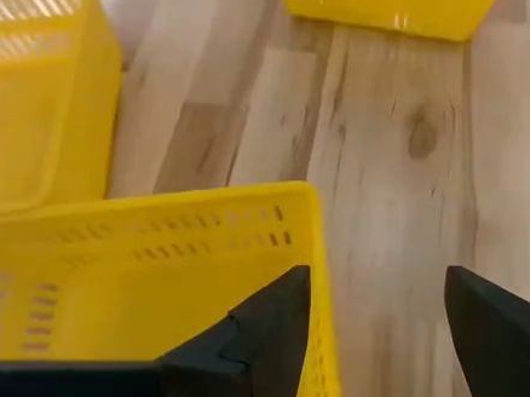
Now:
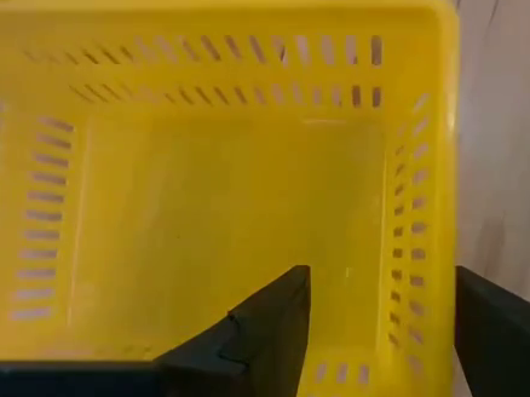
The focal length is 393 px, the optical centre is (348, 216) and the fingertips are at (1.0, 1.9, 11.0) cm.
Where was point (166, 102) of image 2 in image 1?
[135, 258]
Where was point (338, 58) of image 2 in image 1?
[255, 220]
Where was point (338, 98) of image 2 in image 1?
[261, 242]
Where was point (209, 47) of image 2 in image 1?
[168, 223]
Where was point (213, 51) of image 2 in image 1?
[170, 225]
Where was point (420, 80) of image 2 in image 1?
[309, 226]
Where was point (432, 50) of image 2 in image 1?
[312, 209]
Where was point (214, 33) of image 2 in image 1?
[172, 215]
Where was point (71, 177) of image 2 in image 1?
[57, 317]
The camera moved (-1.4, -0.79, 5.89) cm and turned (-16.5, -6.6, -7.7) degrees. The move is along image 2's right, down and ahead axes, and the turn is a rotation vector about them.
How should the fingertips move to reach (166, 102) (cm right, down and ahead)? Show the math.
Match in image 1: (135, 258)
Lens distortion: small
Corrected for the turn = (135, 258) rotated by (16.5, 6.6, 7.7) degrees = (191, 120)
Disparity in x = 191 - 166 = 25 px
Pixels from centre = 191 - 348 = -157 px
Depth = (focal length * move right - pixels from centre * move ahead) / disparity = (393 * (-1.4) - (-157) * 5.89) / 25 = (-550.2 - (-924.73)) / 25 = 374.53 / 25 = 15.0 cm
Right of the camera = (x - centre x) * depth / focal length = (166 - 348) * 15.0 / 393 = -6.9 cm
Down from the camera = (y - centre y) * depth / focal length = (102 - 216) * 15.0 / 393 = -4.4 cm
Offset = (right, down, depth) - fingertips = (-6.9, -4.4, 15.0) - (1.0, 1.9, 11.0) = (-7.9, -6.3, 4.0) cm
Would closing now pinch that exact spot? no
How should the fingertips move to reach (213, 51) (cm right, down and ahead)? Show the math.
Match in image 1: (170, 225)
Lens distortion: small
Corrected for the turn = (170, 225) rotated by (16.5, 6.6, 7.7) degrees = (224, 90)
Disparity in y = 90 - 51 = 39 px
Pixels from centre = 90 - 216 = -126 px
Depth = (focal length * move down - pixels from centre * move ahead) / disparity = (393 * (-0.79) - (-126) * 5.89) / 39 = (-310.47 - (-742.14)) / 39 = 431.67 / 39 = 11.1 cm
Right of the camera = (x - centre x) * depth / focal length = (213 - 348) * 11.1 / 393 = -3.8 cm
Down from the camera = (y - centre y) * depth / focal length = (51 - 216) * 11.1 / 393 = -4.7 cm
Offset = (right, down, depth) - fingertips = (-3.8, -4.7, 11.1) - (1.0, 1.9, 11.0) = (-4.8, -6.6, 0.1) cm
Would closing now pinch that exact spot? no
